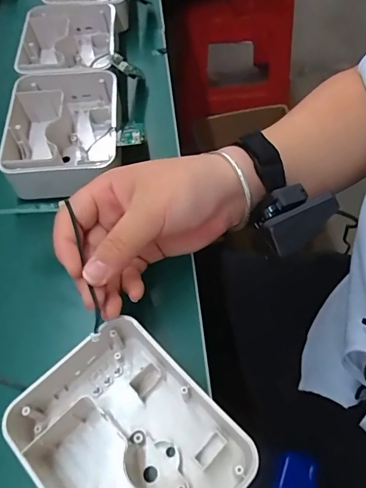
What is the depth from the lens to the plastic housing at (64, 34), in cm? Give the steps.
Edges: (20, 39), (114, 39)
Physical size across the view ≈ 10.7 cm
Size in pixels = 114 − 20 = 94 px
Focal length ≈ 400 px
Depth = focal length × physical size / size in pixels = 400 × 10.7 / 94 = 45.5 cm
